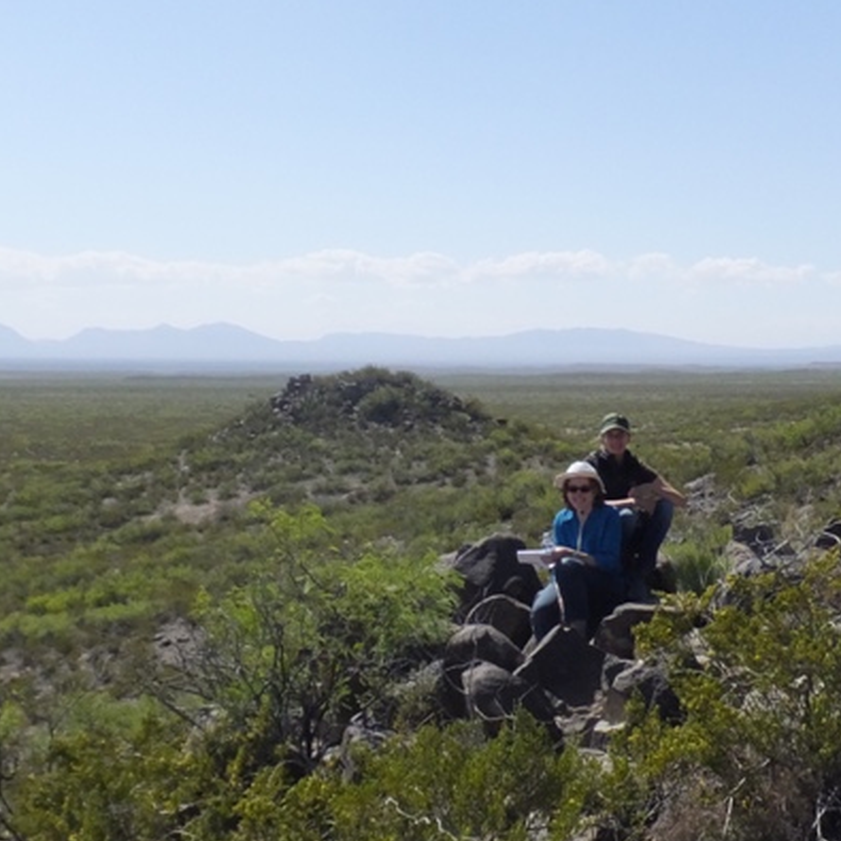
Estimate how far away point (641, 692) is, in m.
6.25
